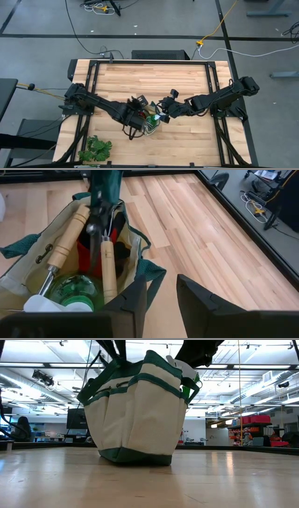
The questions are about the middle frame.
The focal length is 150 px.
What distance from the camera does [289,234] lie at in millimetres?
1809

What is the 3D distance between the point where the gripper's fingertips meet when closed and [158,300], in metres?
0.204

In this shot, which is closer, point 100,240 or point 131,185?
point 100,240

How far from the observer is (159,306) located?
11.57 inches

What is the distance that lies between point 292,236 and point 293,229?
0.469 feet

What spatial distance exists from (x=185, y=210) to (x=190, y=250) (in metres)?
0.151

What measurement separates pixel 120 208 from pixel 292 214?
95.41 inches

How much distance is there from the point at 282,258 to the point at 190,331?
458 millimetres

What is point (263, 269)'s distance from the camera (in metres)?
0.386

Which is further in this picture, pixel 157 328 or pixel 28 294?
pixel 157 328

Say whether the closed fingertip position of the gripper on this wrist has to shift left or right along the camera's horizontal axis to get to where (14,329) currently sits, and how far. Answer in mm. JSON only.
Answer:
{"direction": "left", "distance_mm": 42}

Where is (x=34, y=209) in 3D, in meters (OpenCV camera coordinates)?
(-0.287, -0.115, 0.378)

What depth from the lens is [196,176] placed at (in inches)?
23.38

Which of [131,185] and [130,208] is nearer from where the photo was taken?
[130,208]

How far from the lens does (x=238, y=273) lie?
0.366 meters

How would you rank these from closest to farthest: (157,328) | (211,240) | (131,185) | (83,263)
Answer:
(83,263), (157,328), (211,240), (131,185)

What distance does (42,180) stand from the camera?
436 millimetres

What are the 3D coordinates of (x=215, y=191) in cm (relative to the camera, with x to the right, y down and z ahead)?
(23.8, -22.6, 53.2)

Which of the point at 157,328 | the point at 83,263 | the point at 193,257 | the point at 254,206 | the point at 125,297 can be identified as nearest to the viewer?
the point at 125,297

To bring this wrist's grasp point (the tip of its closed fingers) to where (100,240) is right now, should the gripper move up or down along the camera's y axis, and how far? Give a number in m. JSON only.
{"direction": "up", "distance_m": 0.035}

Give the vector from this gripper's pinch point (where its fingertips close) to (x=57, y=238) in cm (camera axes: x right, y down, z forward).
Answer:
(-12.3, -3.9, 7.6)

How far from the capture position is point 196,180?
0.577m

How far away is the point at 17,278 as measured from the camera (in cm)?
17.1

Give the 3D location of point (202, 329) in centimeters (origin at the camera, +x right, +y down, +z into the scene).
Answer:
(2.5, 3.4, 6.8)

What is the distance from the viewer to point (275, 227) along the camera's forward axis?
1859 millimetres

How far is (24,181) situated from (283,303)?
0.732 metres

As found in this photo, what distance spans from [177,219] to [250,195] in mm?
2337
